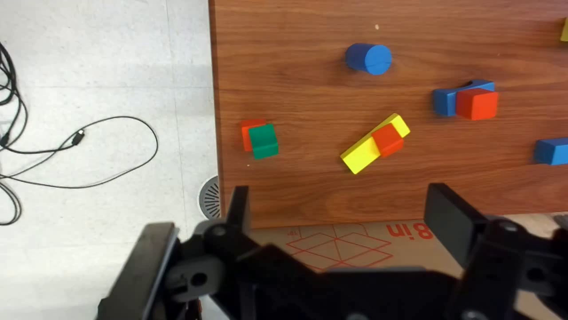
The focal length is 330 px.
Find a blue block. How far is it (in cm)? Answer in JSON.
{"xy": [367, 57], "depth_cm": 33.1}
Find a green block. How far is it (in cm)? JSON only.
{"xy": [263, 134], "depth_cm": 37.4}
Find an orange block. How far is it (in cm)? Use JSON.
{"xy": [476, 100], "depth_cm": 36.3}
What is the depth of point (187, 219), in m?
1.262
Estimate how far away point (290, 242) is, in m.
0.469
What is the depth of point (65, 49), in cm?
99.2
